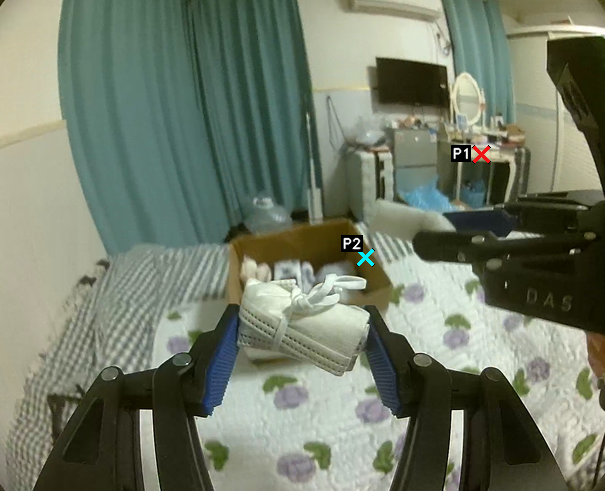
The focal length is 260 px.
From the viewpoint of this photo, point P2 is 0.406 meters away.
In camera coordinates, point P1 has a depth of 1.658 meters.
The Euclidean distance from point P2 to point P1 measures 2.029 meters.
